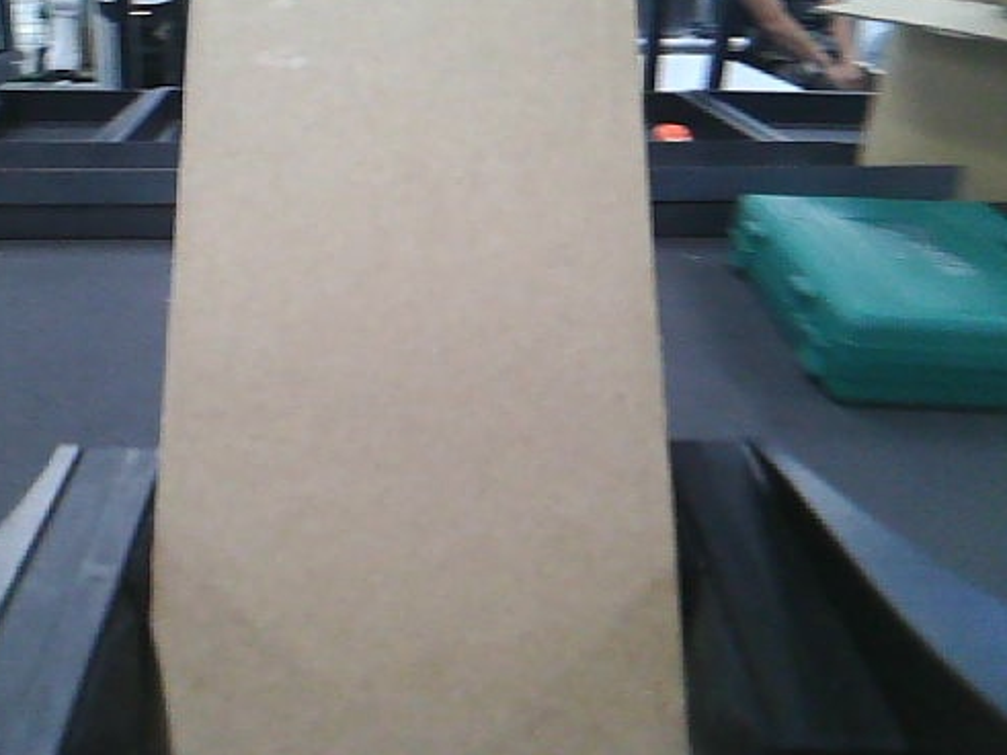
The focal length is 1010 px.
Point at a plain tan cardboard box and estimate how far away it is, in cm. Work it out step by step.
Pixel: (411, 290)
Opposite edges: (173, 266), (653, 266)
Span in pixels = 653 - 173 = 480 px
Real span ≈ 4.4 cm
Depth = focal length × real span / span in pixels = 1010 × 4.4 / 480 = 9.3 cm
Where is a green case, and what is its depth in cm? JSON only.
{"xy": [903, 298], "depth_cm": 78.7}
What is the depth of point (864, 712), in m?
0.071
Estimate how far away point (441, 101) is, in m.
0.095
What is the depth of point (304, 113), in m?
0.095
